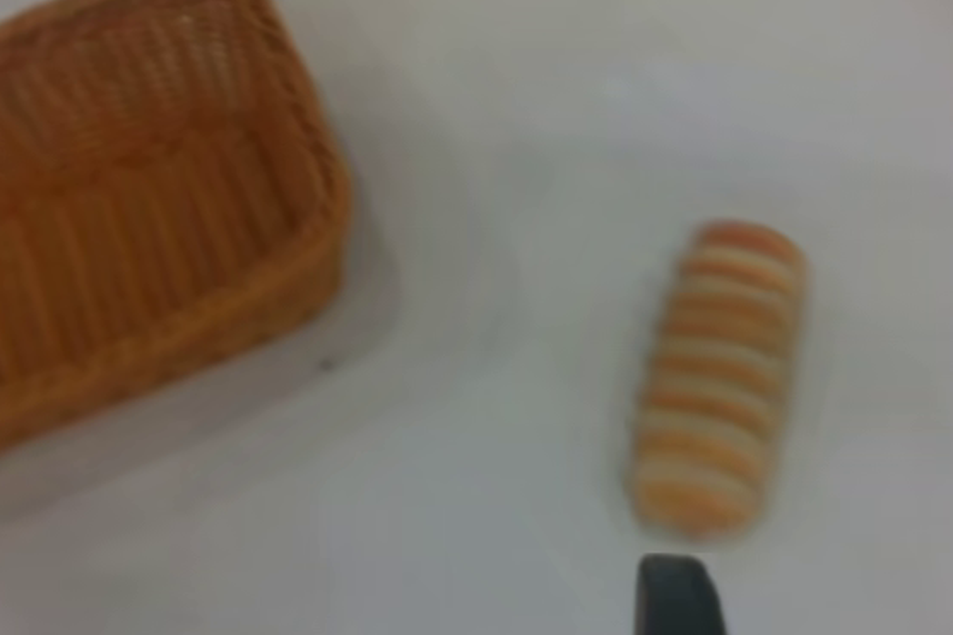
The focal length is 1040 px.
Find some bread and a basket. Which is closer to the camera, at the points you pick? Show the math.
Bread: at (721, 379), depth ≈ 43.5 cm
Basket: at (124, 207), depth ≈ 55.3 cm
Comparison: 43.5 < 55.3
Answer: bread
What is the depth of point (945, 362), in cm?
47.6
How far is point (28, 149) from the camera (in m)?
0.53
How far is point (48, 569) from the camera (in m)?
0.49
